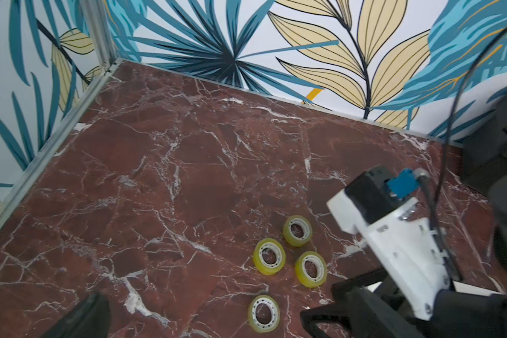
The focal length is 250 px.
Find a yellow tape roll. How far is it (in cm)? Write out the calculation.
Pixel: (310, 258)
Edges: (297, 276), (325, 262)
Span in pixels = √((325 - 297)² + (276 - 262)²) = 31 px
Physical span ≈ 5.0 cm
Distance from the camera = focal length × physical span / span in pixels = 250 × 5.0 / 31 = 40.3 cm
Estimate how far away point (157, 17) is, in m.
0.551
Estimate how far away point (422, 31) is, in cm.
48.0
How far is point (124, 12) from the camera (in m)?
0.558
